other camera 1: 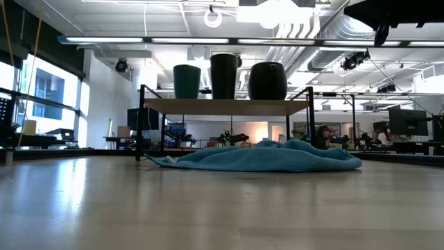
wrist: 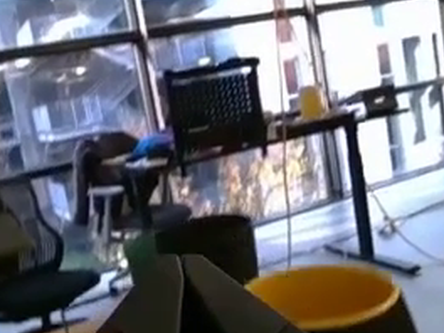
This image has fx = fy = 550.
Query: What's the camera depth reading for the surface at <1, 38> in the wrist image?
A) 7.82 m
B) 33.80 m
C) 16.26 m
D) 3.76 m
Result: D
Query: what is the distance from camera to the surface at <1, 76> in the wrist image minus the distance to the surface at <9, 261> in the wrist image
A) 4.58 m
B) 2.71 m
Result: B
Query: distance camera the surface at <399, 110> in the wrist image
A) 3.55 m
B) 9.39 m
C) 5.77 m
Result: A
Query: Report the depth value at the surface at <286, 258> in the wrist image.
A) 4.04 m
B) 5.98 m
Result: A
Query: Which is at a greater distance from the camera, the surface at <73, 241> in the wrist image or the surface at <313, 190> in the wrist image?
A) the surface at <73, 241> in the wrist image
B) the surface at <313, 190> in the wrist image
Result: B
